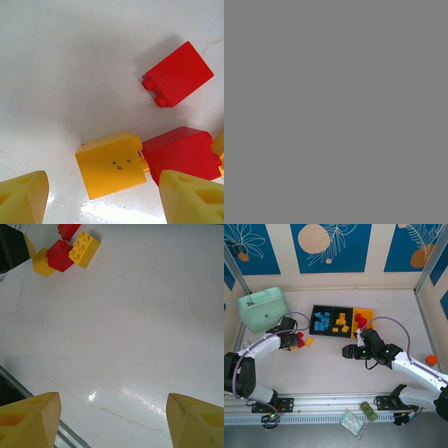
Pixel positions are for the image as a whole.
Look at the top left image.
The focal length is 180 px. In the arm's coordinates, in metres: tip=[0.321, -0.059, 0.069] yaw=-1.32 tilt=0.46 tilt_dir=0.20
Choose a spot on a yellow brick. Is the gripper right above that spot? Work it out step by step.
Yellow brick: pixel (111, 164)
Spot straight below the gripper: (102, 167)
Error right in the picture ≈ 0.006 m
Error up in the picture ≈ 0.003 m
Picture right, in the arm's axes = (cos(yaw), sin(yaw)) = (cos(-1.32), sin(-1.32)) = (0.248, -0.969)
Picture up, in the arm's axes = (-sin(yaw), cos(yaw)) = (0.969, 0.248)
Move = error right * picture right + error up * picture up = 0.006 * (0.248, -0.969) + 0.003 * (0.969, 0.248) = (0.004, -0.005) m
Target = tip + move = (0.321, -0.059) + (0.004, -0.005) = (0.325, -0.064) m
Distance to move = sqrt(0.004^2 + (-0.005)^2) = 0.006 m
Lined up (within 0.02 m)? 0.006 < 0.02, so yes
